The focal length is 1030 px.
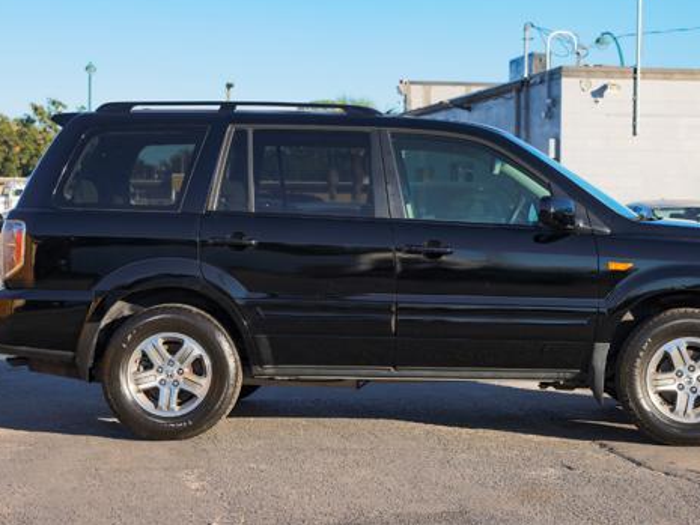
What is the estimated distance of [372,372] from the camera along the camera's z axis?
622cm

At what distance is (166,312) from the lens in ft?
20.5

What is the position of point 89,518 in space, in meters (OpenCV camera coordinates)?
(-1.18, 1.16, 4.76)

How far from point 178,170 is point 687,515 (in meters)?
3.58

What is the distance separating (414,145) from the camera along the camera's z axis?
6367 mm

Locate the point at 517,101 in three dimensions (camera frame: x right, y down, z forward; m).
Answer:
(4.14, -3.99, 25.30)

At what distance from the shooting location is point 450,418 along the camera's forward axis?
6965 millimetres

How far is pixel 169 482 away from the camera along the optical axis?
537 centimetres

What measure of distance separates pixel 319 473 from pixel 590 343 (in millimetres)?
1813

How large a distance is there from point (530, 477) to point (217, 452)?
1822mm

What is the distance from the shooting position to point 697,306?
20.5 ft

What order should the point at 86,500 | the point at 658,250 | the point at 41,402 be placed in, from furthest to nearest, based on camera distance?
the point at 41,402, the point at 658,250, the point at 86,500

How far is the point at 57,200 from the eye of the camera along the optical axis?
21.1ft

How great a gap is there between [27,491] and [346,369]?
6.40 feet

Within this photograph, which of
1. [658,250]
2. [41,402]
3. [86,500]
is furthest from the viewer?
[41,402]

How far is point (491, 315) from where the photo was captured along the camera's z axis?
6.06 m

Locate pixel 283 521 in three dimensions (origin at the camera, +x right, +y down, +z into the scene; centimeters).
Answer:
(-30, 117, 468)

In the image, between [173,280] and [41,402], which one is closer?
[173,280]

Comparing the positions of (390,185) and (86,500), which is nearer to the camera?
(86,500)

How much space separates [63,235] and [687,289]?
3.75 metres

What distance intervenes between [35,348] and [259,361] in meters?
1.37

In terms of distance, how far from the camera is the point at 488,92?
27.4m

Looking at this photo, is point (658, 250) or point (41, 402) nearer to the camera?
point (658, 250)
